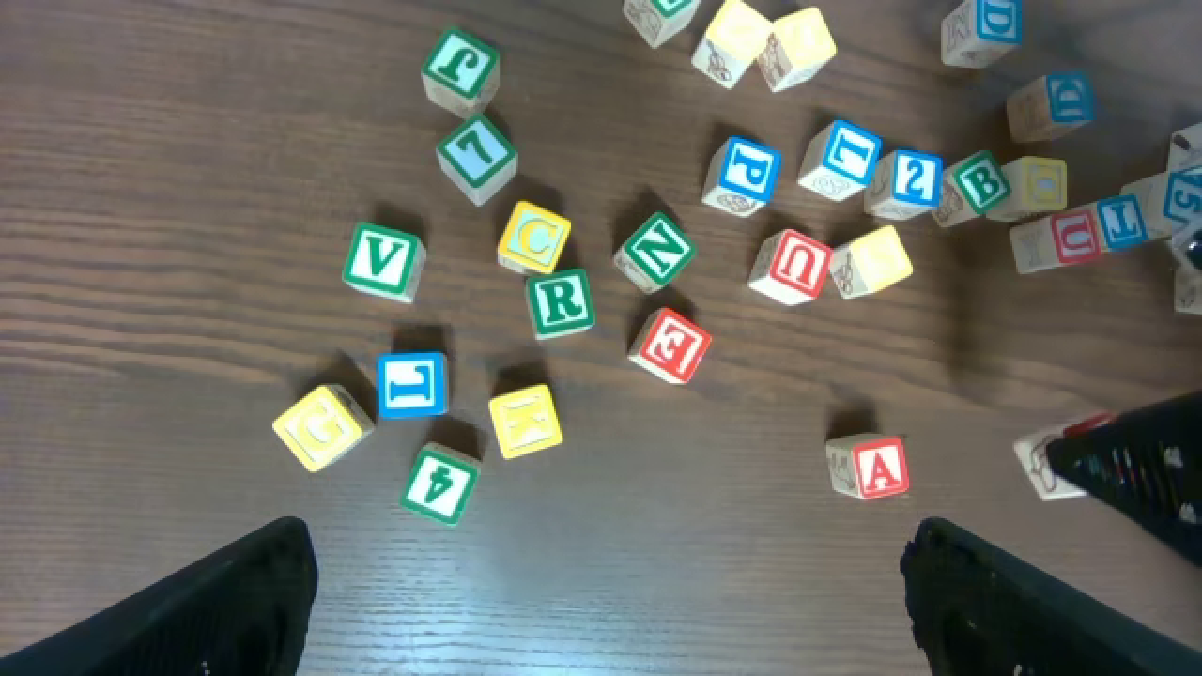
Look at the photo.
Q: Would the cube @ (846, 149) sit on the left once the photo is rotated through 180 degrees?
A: Yes
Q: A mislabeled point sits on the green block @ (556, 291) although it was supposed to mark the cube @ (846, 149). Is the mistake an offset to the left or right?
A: Left
